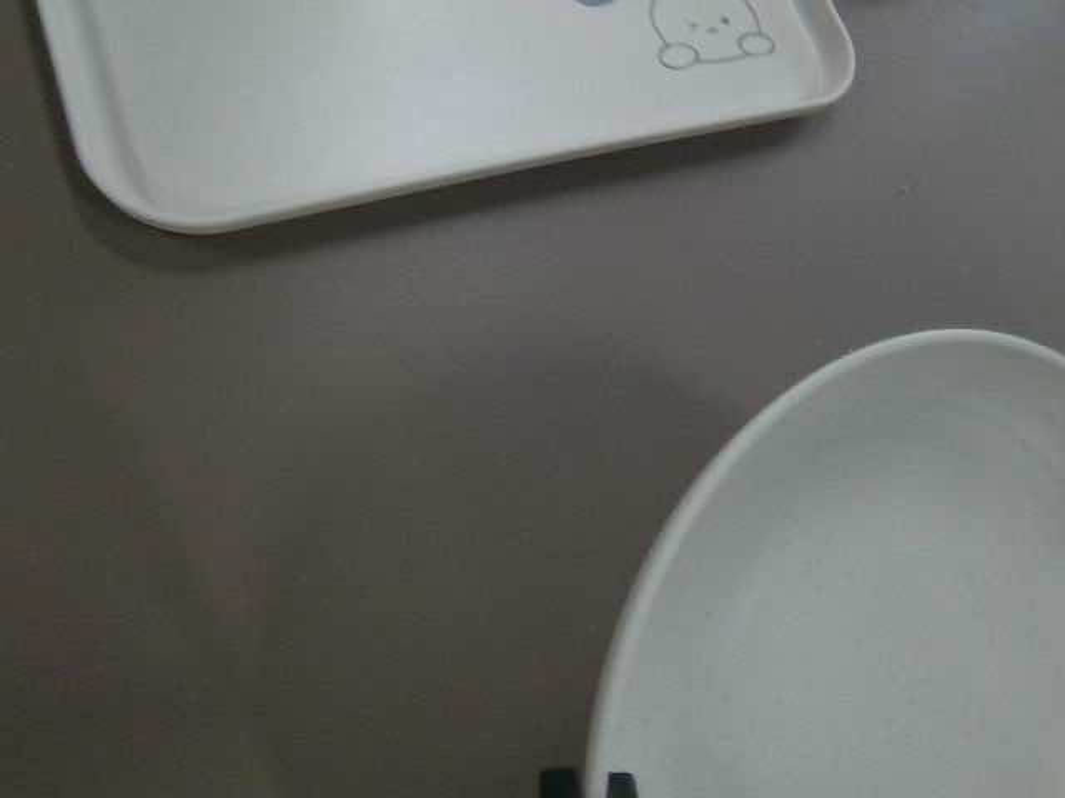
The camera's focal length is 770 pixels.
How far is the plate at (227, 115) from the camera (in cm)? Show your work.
Actual span ≈ 26.1 cm
Edges: (67, 116), (777, 116)
Span in pixels = 777 − 67 = 710 px
Distance = focal length × actual span ÷ span in pixels = 770 × 26.1 ÷ 710 = 28.3 cm
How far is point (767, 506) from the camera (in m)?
0.187
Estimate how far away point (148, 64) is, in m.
0.256
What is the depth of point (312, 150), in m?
0.263
